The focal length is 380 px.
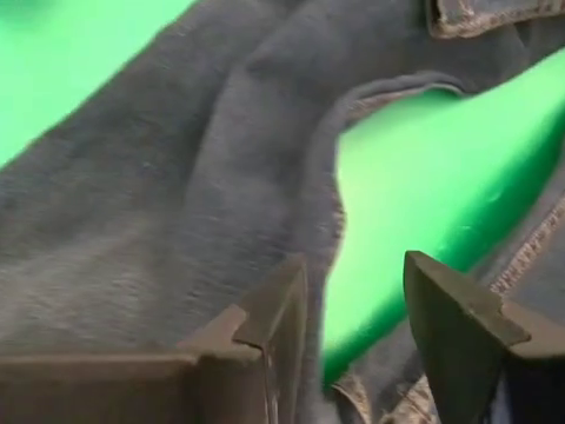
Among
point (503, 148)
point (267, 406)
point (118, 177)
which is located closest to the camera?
point (267, 406)

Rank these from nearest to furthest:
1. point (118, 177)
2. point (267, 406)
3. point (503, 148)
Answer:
point (267, 406) → point (118, 177) → point (503, 148)

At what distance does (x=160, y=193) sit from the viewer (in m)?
0.211

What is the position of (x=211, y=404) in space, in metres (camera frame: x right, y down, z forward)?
(-0.007, 0.018, 0.037)

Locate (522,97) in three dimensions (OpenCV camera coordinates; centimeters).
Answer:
(19.6, -9.4, 29.7)

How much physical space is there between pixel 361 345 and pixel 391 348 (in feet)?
0.079

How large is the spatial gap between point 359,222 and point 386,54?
0.108 metres

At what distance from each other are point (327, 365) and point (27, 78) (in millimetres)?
220

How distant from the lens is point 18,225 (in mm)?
188

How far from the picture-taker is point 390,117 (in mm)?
258

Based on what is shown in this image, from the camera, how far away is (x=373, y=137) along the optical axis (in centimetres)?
25.2

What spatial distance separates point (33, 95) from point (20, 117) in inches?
0.48

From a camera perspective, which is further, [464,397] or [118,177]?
[118,177]

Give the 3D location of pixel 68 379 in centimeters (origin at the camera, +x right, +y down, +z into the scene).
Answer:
(-1.9, 1.5, 3.6)

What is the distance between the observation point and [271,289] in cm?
8.0

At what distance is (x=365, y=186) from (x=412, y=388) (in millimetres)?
121

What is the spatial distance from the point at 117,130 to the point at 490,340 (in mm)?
197

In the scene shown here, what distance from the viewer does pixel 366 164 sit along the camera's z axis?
0.248 m

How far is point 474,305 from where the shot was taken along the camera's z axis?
0.069 m

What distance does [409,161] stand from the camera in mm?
258

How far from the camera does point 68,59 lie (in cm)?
20.4

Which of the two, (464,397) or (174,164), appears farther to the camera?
(174,164)
